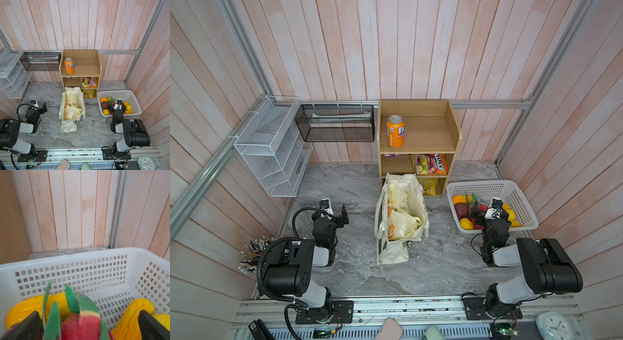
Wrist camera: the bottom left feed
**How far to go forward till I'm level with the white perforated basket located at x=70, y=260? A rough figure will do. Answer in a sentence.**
For the fingertips to be even with the white perforated basket located at x=70, y=260, the arm must advance 13 centimeters.

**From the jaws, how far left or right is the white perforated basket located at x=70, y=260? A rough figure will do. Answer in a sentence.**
Laterally, the white perforated basket located at x=70, y=260 lies away from the gripper tips by 4 centimeters to the left.

